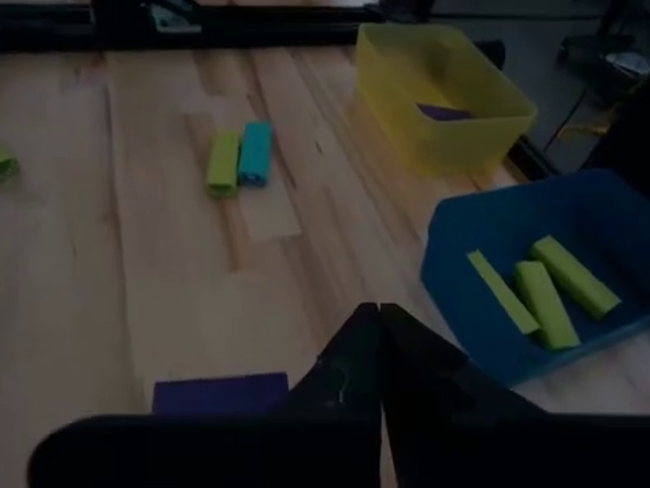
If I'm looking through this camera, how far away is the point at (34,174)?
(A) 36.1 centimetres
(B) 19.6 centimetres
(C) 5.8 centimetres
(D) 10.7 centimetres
A
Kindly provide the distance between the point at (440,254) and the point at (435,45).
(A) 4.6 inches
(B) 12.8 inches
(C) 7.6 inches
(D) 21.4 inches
B
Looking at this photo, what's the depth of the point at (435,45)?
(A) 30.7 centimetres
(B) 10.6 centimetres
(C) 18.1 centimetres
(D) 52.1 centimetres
D
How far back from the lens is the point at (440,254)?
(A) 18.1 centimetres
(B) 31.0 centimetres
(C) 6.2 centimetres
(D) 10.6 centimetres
B
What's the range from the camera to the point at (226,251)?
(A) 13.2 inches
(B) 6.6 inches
A
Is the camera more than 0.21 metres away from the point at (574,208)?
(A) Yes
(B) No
A
